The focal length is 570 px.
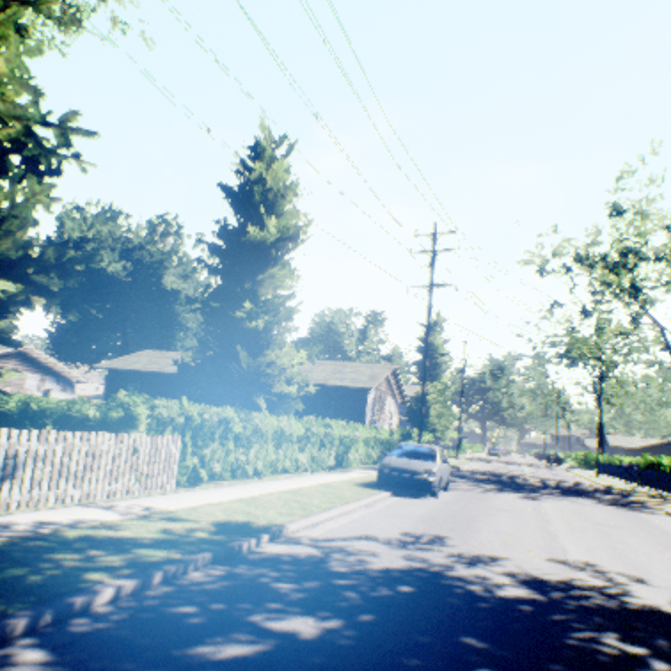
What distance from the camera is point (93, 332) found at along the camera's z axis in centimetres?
5723

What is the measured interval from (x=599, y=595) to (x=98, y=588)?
638 centimetres

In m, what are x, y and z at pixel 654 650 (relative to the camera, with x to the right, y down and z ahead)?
(3.05, 3.07, 5.76)

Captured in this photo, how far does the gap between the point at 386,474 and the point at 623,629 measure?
11888mm

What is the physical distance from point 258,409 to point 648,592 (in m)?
25.3

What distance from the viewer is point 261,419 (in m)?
17.3

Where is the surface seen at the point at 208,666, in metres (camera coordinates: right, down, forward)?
(-0.94, 2.43, 4.03)

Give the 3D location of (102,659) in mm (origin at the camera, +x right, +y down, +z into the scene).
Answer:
(-1698, 2348, 3900)

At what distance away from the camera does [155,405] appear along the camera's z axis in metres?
12.1

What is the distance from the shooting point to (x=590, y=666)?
16.7 ft

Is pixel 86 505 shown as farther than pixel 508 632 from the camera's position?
Yes

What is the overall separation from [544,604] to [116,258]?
51.8 m

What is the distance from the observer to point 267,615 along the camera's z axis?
5.31 metres

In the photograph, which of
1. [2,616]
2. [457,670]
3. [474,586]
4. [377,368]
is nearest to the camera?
[2,616]

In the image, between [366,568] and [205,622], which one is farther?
[366,568]

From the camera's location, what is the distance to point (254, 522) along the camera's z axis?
945 cm

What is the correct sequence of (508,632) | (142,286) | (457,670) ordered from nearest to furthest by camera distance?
(457,670) < (508,632) < (142,286)

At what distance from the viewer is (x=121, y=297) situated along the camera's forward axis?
55.7m

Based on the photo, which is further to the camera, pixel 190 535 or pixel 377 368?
pixel 377 368

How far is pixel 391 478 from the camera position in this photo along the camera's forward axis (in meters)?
18.0

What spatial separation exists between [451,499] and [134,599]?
47.5ft

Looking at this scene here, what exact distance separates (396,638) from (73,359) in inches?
2477

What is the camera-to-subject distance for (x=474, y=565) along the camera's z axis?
345 inches
